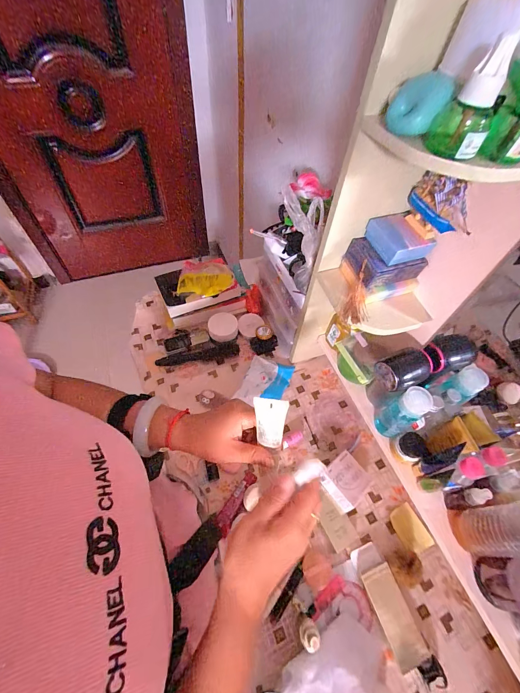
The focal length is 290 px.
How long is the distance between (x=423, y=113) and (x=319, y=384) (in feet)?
1.870

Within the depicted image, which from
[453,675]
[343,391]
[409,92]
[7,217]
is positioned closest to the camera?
[409,92]

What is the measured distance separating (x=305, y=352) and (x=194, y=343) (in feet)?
0.959

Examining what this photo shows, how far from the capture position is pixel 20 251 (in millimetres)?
1526

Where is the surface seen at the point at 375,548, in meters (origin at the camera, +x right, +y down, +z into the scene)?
(0.215, 0.374, 0.560)

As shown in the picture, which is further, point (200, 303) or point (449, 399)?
point (200, 303)

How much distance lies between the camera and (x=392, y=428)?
54.2 centimetres

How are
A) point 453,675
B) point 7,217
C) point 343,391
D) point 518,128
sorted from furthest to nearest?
point 7,217 → point 343,391 → point 453,675 → point 518,128

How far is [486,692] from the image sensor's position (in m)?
0.475

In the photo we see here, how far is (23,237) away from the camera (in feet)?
4.952

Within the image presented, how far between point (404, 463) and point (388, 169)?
49.6 cm

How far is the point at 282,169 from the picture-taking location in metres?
0.860

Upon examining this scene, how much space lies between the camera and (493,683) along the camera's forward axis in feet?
1.587

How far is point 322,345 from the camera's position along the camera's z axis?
0.721 metres

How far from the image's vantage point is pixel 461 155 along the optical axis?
25.8 centimetres

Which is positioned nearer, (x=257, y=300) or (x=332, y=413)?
(x=332, y=413)

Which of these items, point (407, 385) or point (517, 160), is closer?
point (517, 160)

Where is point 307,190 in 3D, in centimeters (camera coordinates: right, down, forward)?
(9.9, -32.9, 60.1)

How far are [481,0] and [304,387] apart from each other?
644 mm

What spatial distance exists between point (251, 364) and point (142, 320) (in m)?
0.356

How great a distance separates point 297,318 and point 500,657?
0.665m

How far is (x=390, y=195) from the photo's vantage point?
0.439 metres

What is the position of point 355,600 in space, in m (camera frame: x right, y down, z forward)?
(0.164, 0.432, 0.517)
